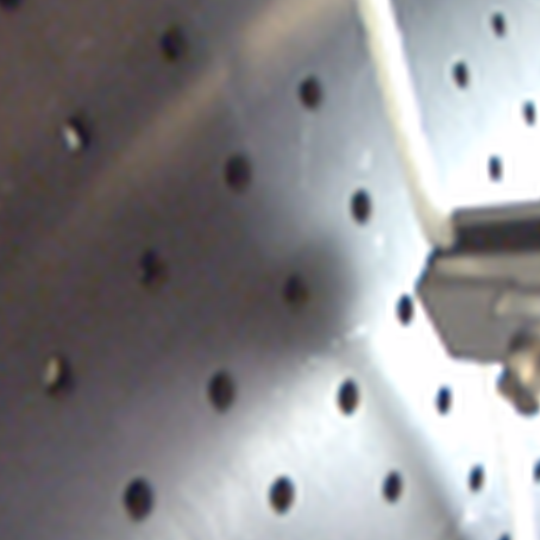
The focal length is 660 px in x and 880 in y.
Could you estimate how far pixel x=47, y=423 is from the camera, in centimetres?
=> 11.7 centimeters
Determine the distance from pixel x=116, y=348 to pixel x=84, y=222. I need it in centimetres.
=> 1.9 centimeters
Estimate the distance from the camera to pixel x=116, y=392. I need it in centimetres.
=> 12.5 centimeters
